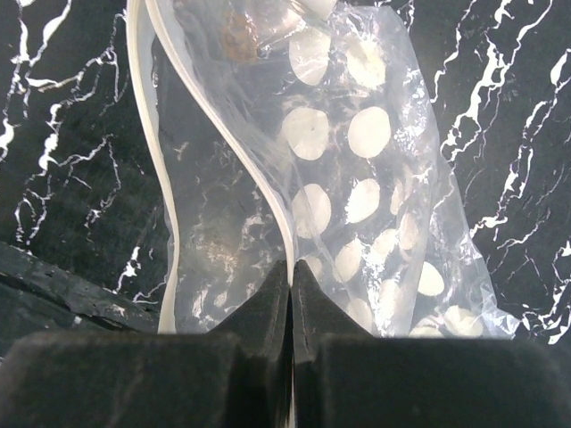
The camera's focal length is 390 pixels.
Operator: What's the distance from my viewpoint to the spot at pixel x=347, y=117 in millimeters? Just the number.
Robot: 314
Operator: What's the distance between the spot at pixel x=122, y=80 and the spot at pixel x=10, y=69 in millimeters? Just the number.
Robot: 85
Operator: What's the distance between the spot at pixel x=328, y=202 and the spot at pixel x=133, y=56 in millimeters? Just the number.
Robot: 191
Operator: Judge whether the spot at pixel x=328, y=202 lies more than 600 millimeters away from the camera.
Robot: No.
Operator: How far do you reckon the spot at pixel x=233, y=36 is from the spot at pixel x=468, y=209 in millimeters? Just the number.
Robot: 243
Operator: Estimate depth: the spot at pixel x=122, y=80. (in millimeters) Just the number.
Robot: 306
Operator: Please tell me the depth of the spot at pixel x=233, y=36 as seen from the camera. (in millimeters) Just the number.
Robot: 302
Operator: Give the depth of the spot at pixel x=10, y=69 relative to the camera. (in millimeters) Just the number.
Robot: 301
